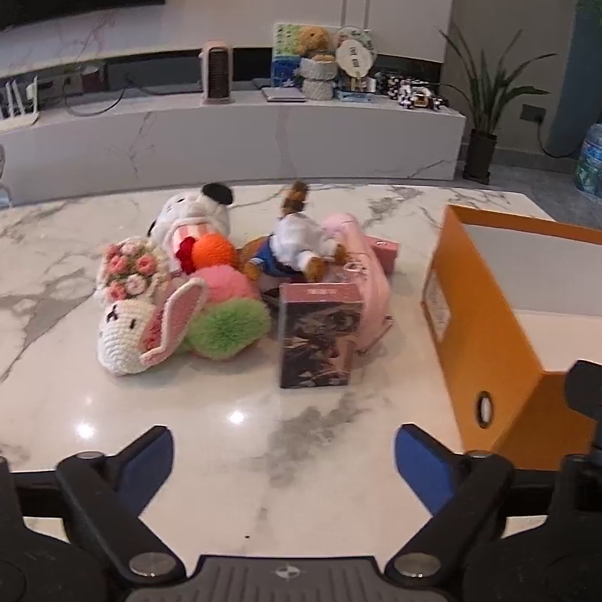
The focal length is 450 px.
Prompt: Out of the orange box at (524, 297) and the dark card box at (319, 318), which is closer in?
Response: dark card box

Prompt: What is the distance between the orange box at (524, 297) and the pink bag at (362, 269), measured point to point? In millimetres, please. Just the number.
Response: 217

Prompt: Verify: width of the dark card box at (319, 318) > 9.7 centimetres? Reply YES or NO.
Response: NO

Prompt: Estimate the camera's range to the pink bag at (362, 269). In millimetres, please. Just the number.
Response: 374

